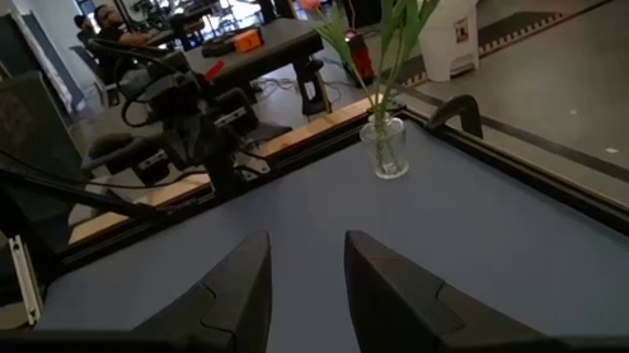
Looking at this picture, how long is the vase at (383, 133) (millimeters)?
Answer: Around 93 mm
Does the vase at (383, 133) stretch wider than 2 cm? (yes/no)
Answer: Yes
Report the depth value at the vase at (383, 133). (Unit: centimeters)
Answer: Around 63.1 cm
